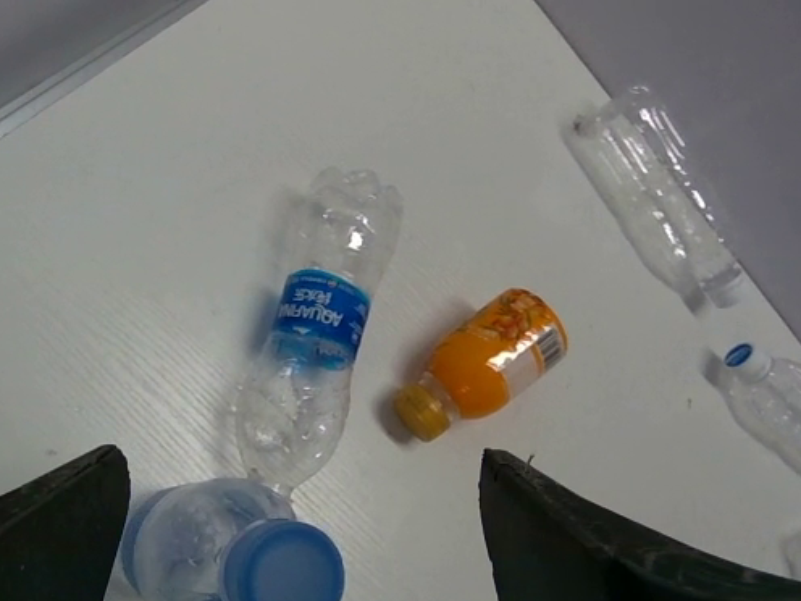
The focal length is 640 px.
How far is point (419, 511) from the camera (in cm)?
44.2
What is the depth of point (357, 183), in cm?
44.6
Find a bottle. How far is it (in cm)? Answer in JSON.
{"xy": [514, 341], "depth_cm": 41.3}
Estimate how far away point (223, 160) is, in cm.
42.8
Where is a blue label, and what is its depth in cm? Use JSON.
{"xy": [323, 309], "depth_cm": 37.7}
